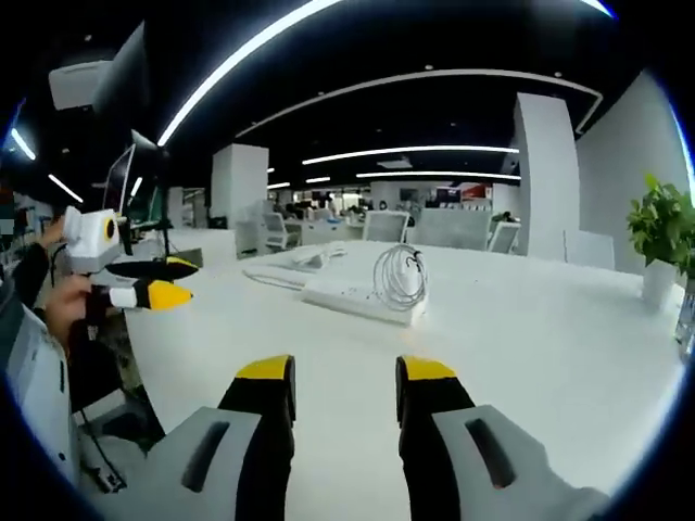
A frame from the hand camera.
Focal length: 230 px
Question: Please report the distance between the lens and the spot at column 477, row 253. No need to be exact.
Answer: Roughly 93 cm

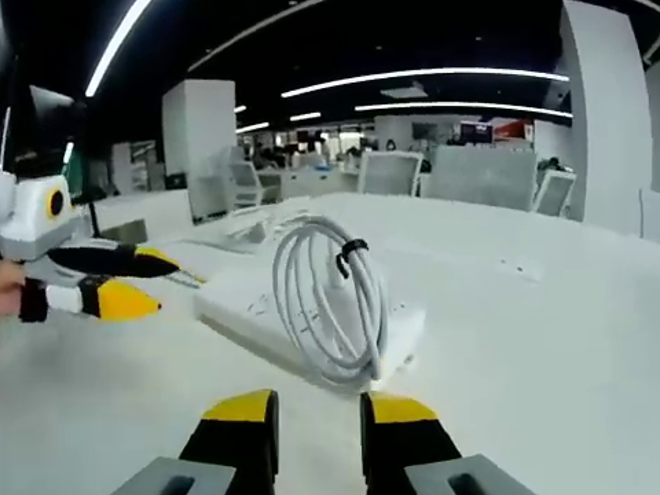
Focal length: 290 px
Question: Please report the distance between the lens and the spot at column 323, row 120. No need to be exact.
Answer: Roughly 511 cm

